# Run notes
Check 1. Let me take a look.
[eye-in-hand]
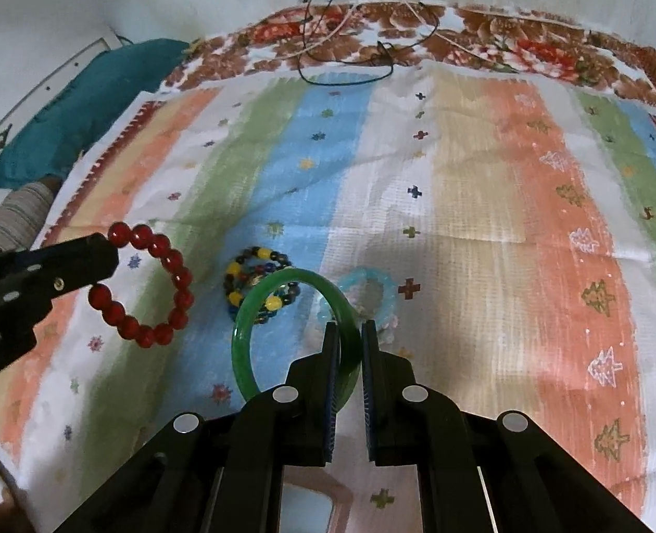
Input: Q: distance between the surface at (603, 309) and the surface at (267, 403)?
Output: 11.9 in
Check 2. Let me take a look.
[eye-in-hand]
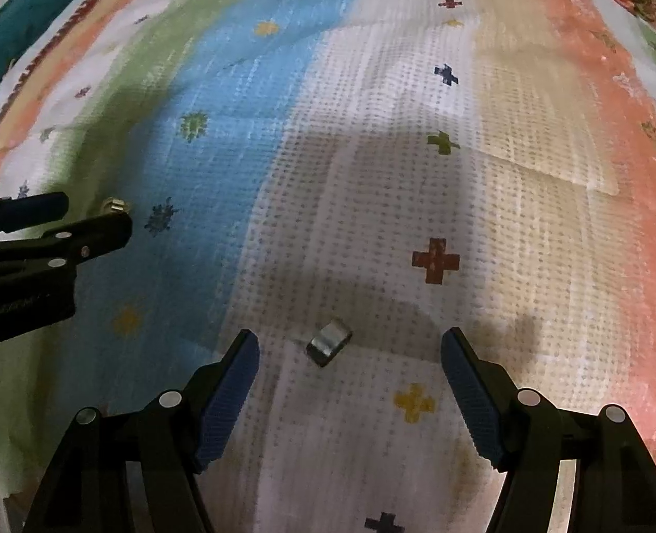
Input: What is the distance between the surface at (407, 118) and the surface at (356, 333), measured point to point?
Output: 4.4 in
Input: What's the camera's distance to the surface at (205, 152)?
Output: 6.4 in
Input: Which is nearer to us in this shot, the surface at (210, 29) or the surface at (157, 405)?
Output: the surface at (157, 405)
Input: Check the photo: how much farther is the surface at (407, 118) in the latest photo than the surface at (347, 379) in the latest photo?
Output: 1.2 in
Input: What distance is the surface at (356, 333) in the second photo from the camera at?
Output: 4.9 in
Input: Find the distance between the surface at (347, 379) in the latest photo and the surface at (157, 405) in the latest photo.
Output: 2.8 in
